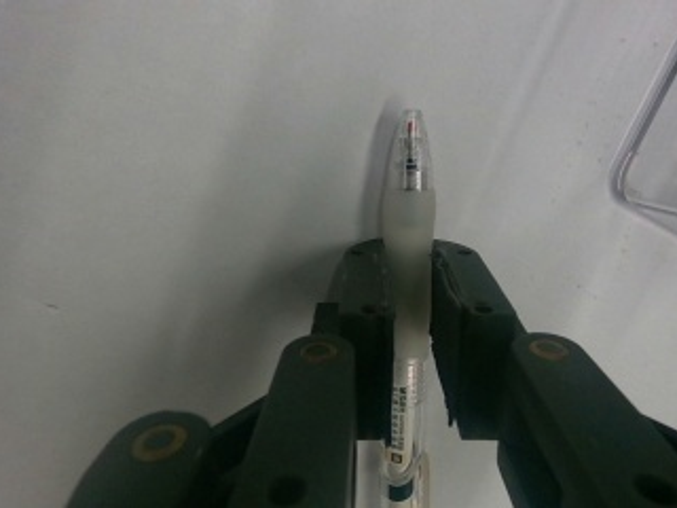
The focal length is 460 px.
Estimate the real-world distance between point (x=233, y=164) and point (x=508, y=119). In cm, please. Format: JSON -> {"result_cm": 6.4}
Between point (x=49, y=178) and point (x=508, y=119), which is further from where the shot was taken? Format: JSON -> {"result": "point (x=508, y=119)"}
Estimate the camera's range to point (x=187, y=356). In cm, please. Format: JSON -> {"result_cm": 10.4}
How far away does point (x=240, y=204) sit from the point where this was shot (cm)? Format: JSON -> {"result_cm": 9.6}
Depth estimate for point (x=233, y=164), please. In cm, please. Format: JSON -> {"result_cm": 9.3}
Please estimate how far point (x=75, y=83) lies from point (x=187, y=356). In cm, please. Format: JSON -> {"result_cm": 5.8}
